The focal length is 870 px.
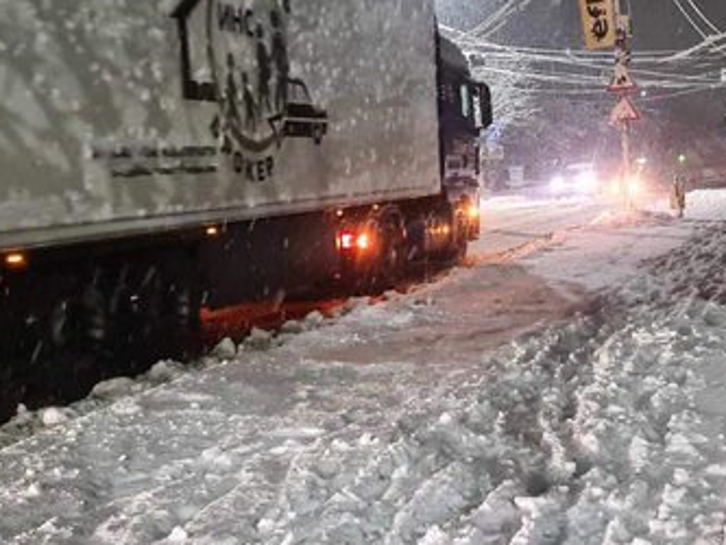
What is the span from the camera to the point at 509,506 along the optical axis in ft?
13.5

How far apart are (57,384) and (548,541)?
442 centimetres

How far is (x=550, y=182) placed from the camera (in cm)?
5155

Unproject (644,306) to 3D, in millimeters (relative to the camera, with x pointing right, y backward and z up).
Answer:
(3092, -9413, -374)

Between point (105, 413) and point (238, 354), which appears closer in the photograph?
point (105, 413)

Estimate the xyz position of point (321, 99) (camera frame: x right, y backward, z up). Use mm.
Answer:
(-428, -9558, 1858)

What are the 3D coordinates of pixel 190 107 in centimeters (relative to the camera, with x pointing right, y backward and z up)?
(-139, -731, 134)

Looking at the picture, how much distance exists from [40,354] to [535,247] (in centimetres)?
1128

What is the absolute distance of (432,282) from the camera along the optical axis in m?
12.3

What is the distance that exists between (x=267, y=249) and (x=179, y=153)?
2.06 m

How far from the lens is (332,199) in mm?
9925

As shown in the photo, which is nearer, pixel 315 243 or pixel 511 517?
pixel 511 517

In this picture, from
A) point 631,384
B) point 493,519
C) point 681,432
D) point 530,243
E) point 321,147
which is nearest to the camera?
point 493,519

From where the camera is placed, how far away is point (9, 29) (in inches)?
223

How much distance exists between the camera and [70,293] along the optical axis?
6762mm

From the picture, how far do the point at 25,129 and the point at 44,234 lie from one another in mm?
695

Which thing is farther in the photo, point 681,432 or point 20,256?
point 20,256

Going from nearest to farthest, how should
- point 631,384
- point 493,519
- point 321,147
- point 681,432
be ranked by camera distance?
point 493,519 → point 681,432 → point 631,384 → point 321,147

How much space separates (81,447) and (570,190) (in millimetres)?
42464

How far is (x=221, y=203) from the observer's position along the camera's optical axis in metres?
7.83

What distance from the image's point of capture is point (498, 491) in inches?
170

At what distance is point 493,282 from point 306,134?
12.3 ft

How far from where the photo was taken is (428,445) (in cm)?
501
